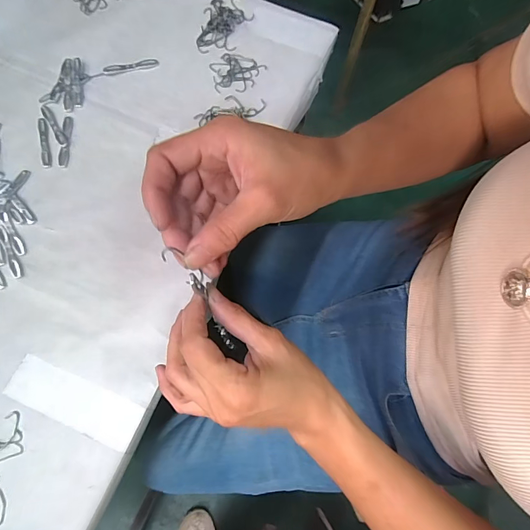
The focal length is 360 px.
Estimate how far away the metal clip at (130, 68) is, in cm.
46.3
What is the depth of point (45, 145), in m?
0.435
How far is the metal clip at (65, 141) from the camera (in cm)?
43.6
